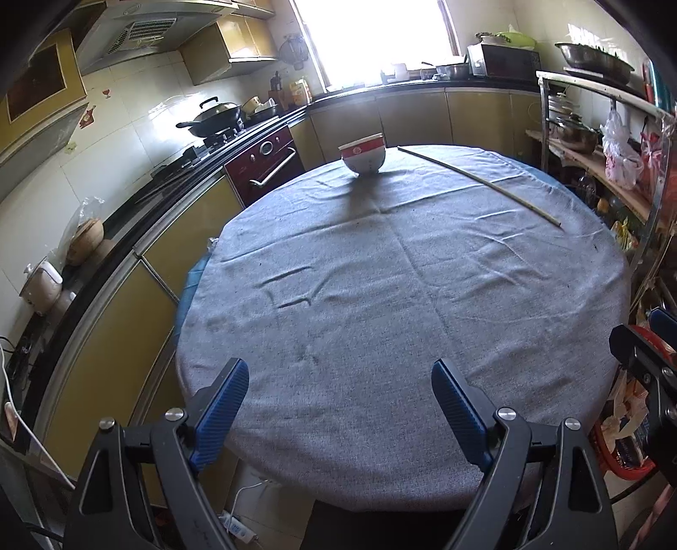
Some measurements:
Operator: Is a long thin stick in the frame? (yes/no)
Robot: Yes.
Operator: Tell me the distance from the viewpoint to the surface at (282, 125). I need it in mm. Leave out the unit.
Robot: 1065
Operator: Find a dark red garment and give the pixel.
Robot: Can't see any dark red garment.
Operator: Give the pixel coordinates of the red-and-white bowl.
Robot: (363, 154)
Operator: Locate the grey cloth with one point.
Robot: (402, 296)
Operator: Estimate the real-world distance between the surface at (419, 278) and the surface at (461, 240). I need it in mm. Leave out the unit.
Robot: 104
